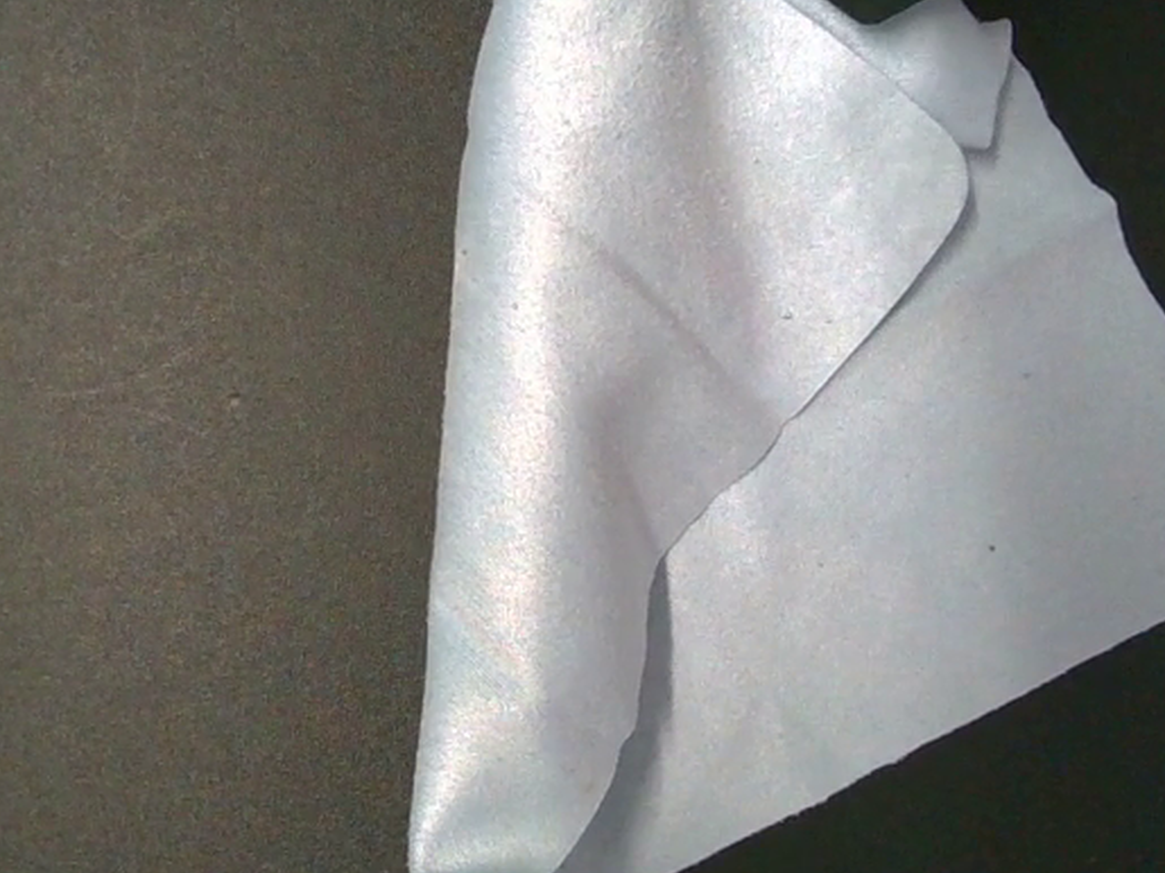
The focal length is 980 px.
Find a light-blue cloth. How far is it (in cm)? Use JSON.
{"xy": [915, 552], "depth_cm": 12.7}
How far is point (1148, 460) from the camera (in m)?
0.125
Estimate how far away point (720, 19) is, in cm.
12.1
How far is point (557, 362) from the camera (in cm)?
11.4
